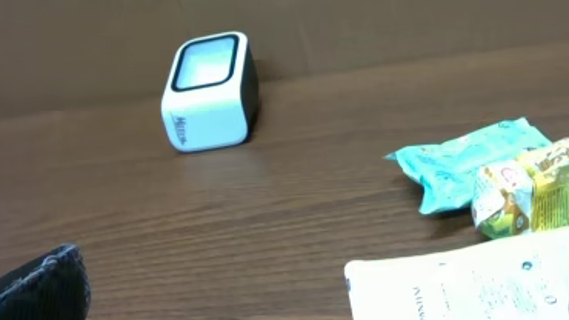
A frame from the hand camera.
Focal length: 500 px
> fingertips—the tube located at 452,305 distance?
197 millimeters
